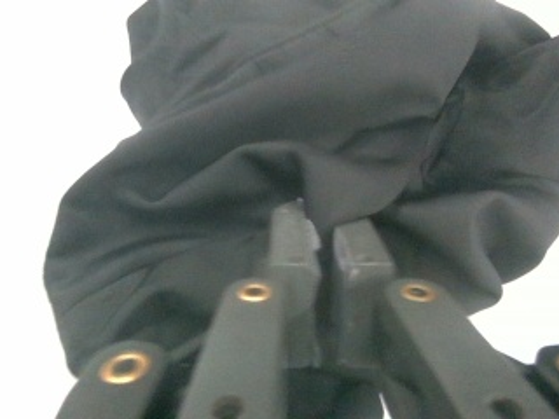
### If you stretched a string from pixel (220,75) straight to pixel (186,21), how long would it be? Tell me briefly.
Roughly 1.7 in.

### Along the viewing direction, how far away is pixel (186,21)? Tell me briefly.
Somewhere near 6.0 in.

### Depth reading at pixel (220,75)? Tell me briefly.
Estimated at 5.0 in.

### depth check: pixel (14,112) vs pixel (248,75), which is farther
Answer in a sentence.
It would be pixel (14,112).

### Who's farther from the camera here, pixel (205,309) or pixel (4,114)? Answer in a sentence.
Pixel (4,114) is further.

### Distance of pixel (69,334) from the lens? Tell me briefly.
Depth: 3.8 in.

